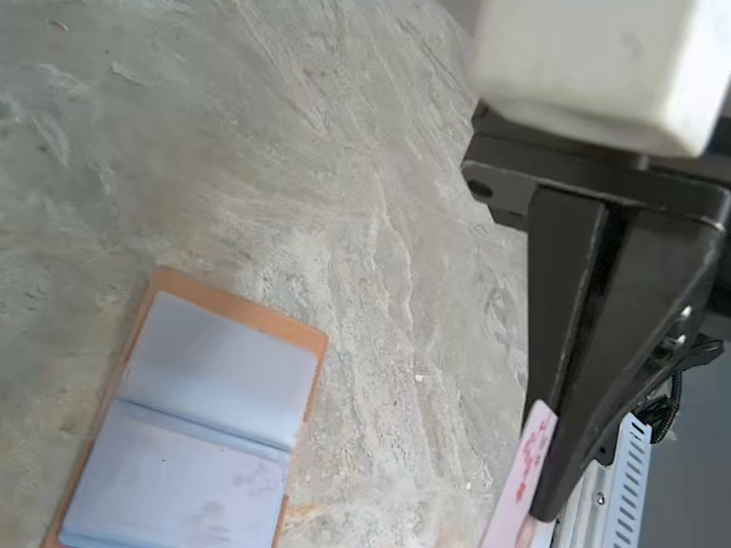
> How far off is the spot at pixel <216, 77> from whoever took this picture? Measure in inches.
~18.2in.
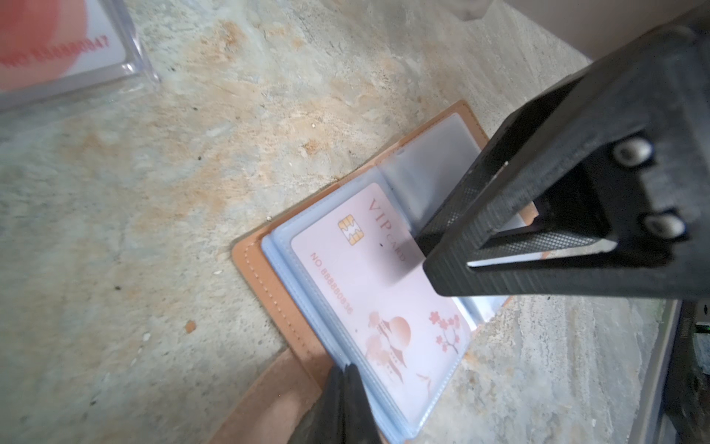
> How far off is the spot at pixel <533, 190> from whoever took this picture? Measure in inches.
~3.0in.
